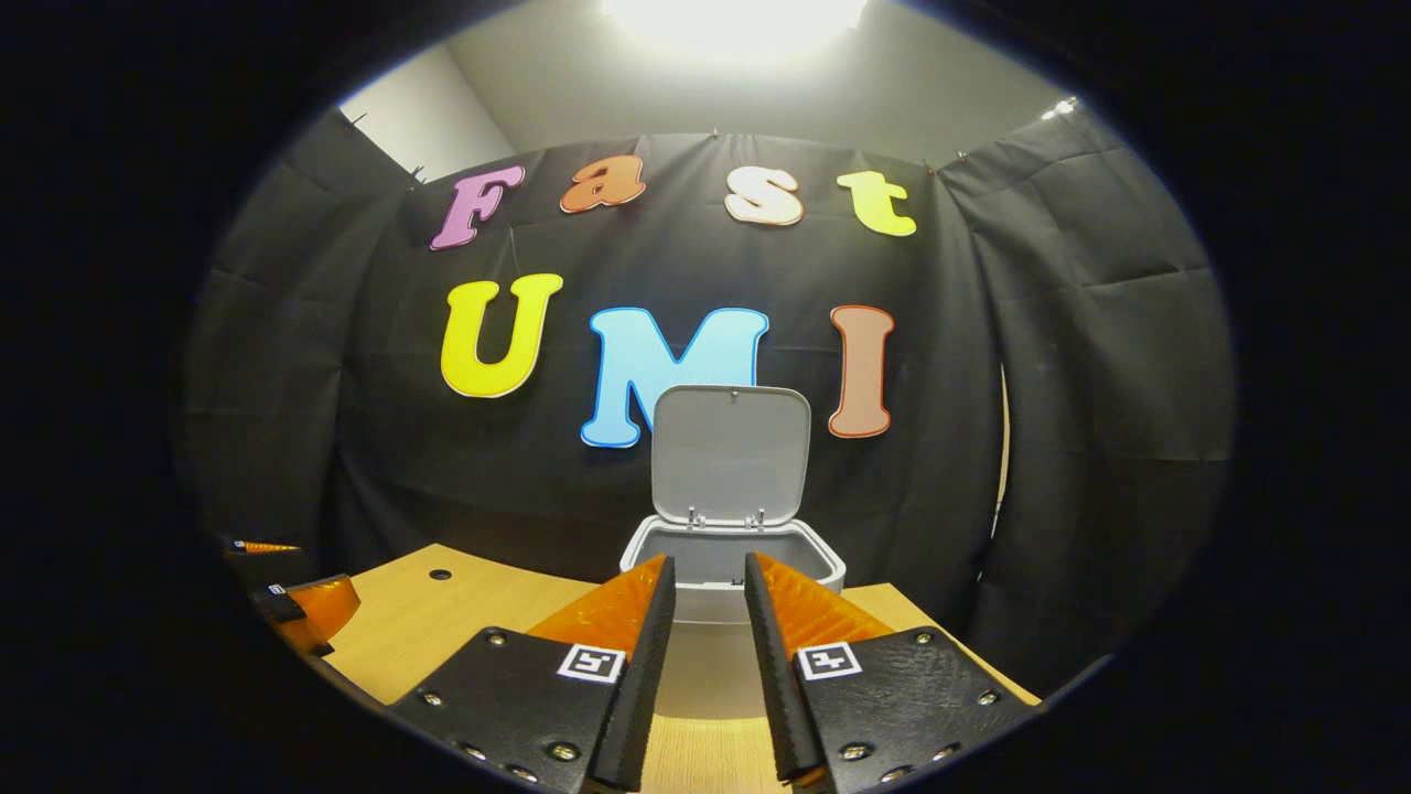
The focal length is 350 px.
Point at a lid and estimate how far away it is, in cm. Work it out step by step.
Pixel: (728, 428)
Edges: (651, 453), (806, 458)
Size in the image = √((806 − 651)² + (458 − 453)²) = 155 px
Physical size ≈ 19.1 cm
Depth = focal length × physical size ÷ size in the image = 350 × 19.1 ÷ 155 = 43.1 cm
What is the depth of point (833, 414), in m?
0.65
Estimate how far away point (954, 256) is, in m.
0.62
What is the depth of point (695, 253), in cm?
64.7
